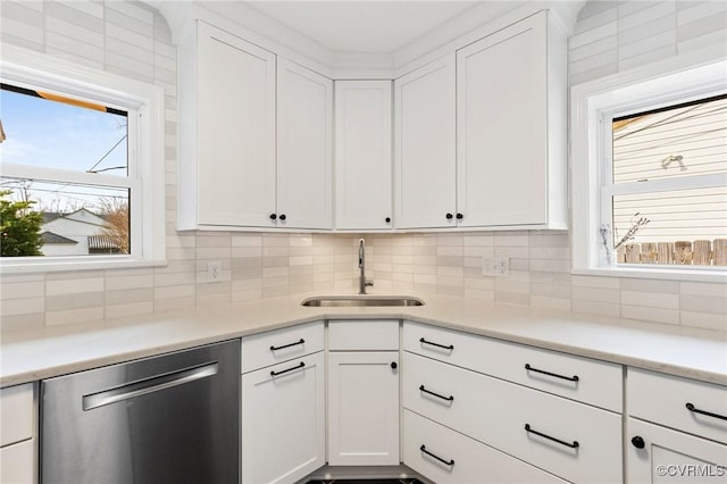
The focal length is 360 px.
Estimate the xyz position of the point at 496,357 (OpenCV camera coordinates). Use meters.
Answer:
(0.54, 0.47, 1.47)

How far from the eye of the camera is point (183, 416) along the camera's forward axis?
1.31 m

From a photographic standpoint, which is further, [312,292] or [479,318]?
[312,292]

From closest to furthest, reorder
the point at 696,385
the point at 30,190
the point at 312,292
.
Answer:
1. the point at 696,385
2. the point at 30,190
3. the point at 312,292

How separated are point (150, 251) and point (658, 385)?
211 cm

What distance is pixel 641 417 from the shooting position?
1.12 meters

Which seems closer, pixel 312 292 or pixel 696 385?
pixel 696 385

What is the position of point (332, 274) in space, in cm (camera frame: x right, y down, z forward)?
(-24, 24, 272)

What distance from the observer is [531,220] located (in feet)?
5.56

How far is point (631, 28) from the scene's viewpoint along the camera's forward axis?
5.34ft

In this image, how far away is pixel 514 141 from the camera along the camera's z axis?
176 centimetres

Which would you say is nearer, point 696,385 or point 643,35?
point 696,385

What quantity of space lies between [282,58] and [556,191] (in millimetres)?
1615

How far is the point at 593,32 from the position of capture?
174 centimetres

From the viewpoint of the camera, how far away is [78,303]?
159cm

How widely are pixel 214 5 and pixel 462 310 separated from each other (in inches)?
76.8

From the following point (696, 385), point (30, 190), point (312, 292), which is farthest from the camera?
point (312, 292)

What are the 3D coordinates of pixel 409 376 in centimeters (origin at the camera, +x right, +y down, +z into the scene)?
(23, 67, 180)

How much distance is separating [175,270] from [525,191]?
1.80 metres

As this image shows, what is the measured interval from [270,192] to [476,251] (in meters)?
1.28

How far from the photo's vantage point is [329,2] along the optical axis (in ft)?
5.98

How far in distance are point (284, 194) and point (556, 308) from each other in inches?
62.5

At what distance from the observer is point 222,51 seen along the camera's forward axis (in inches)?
70.7
